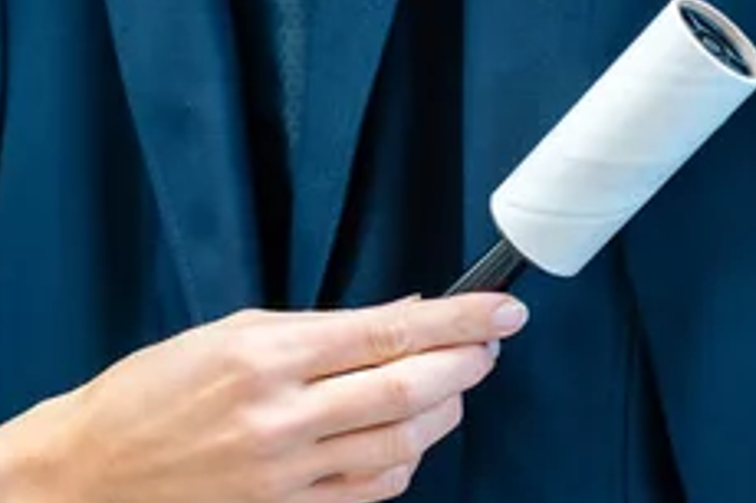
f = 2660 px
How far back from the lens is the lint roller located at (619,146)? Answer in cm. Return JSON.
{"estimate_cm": 92.4}
